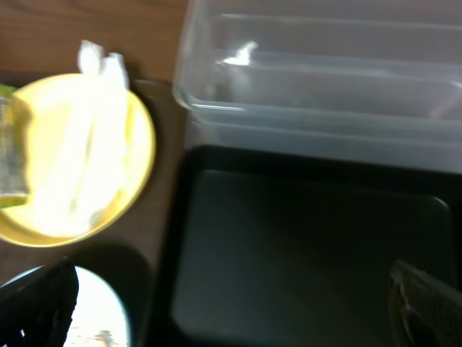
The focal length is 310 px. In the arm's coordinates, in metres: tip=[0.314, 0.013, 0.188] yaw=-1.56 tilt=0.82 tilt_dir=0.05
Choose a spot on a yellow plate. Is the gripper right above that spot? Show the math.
Yellow plate: pixel (47, 96)
Going straight down, the gripper lands at: (236, 297)
Gap right in the image ≈ -0.206 m
Gap up in the image ≈ 0.202 m
Image right, in the arm's axes = (cos(yaw), sin(yaw)) = (cos(-1.56), sin(-1.56)) = (0.011, -1.000)
Image up, in the arm's axes = (-sin(yaw), cos(yaw)) = (1.000, 0.011)
Move = gap right · image right + gap up · image up = -0.206 · (0.011, -1.000) + 0.202 · (1.000, 0.011) = (0.200, 0.208) m
New position = tip + move = (0.314, 0.013) + (0.200, 0.208) = (0.514, 0.221) m
Distance to move = √(0.200² + 0.208²) = 0.289 m
Lined up (within 0.02 m)? 0.289 ≥ 0.02, so no
